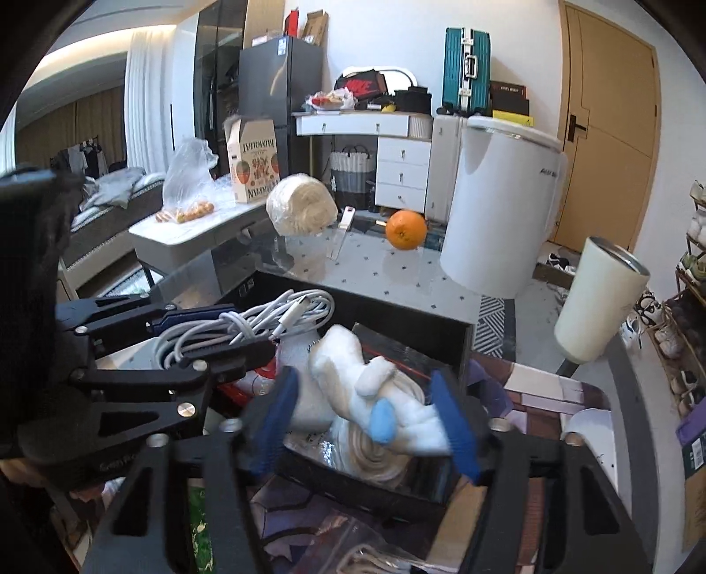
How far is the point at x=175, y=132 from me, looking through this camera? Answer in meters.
2.01
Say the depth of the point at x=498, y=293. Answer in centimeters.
33
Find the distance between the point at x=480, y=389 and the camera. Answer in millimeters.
144
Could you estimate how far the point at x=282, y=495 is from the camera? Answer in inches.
5
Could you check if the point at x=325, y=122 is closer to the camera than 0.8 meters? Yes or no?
No
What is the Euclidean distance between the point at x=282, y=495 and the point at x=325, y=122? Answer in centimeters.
196
